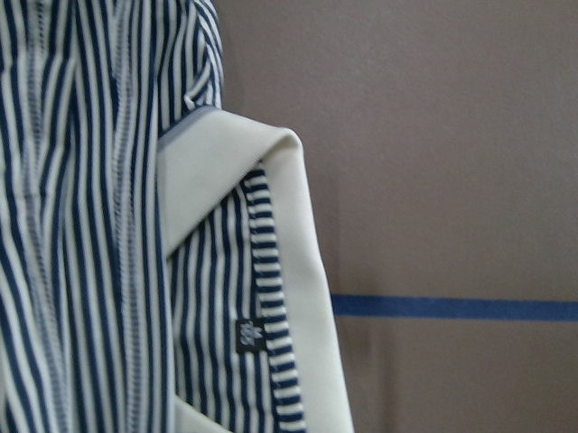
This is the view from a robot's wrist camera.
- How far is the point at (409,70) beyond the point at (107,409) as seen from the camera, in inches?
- 1.8 in
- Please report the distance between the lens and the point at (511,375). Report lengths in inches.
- 7.9 in
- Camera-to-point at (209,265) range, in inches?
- 7.3 in
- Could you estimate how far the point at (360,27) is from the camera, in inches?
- 8.4 in
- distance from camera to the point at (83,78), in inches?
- 7.4 in
